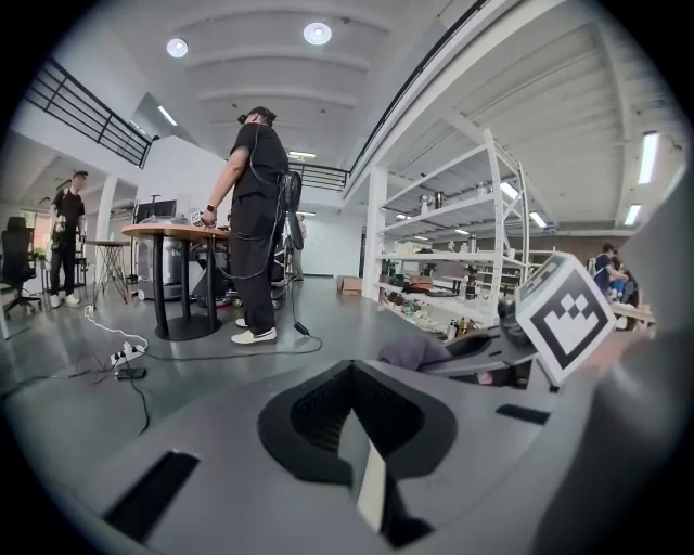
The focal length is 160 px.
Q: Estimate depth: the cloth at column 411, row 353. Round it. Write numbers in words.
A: fifteen centimetres
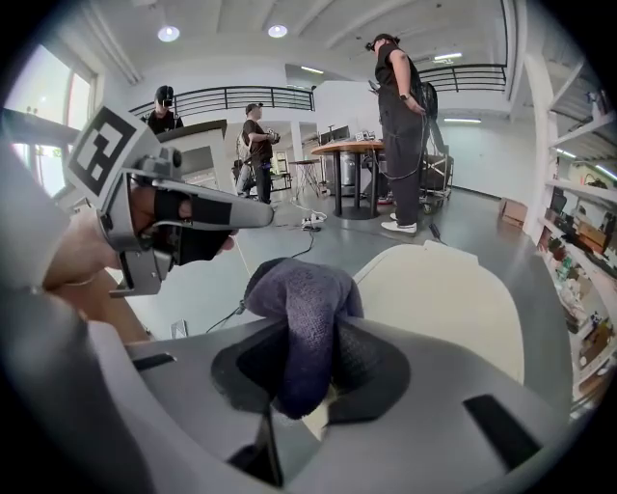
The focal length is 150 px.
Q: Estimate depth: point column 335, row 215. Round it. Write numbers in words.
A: one hundred sixty-nine centimetres
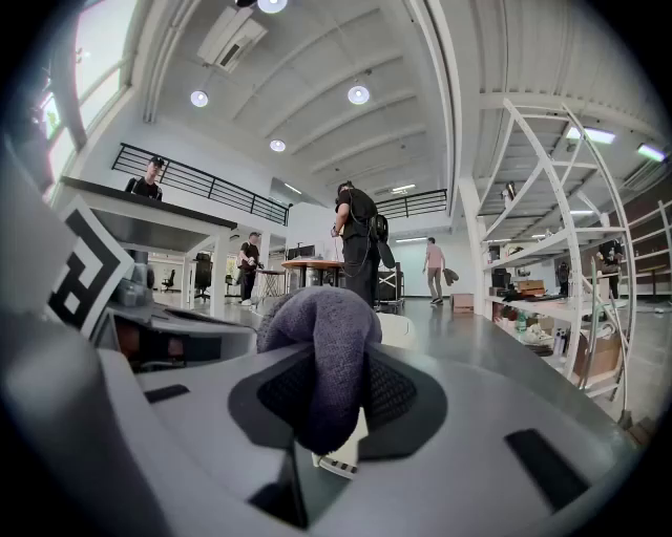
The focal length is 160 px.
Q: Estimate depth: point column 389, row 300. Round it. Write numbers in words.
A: two hundred eighty-one centimetres
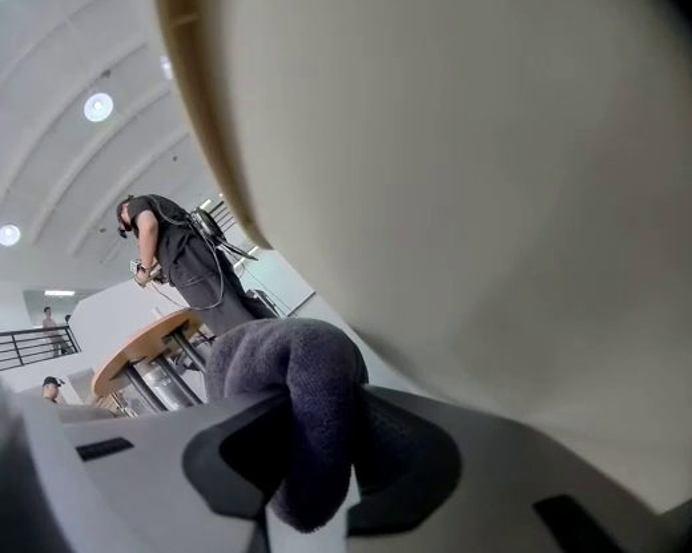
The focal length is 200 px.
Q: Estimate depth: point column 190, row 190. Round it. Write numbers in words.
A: five hundred thirty-three centimetres
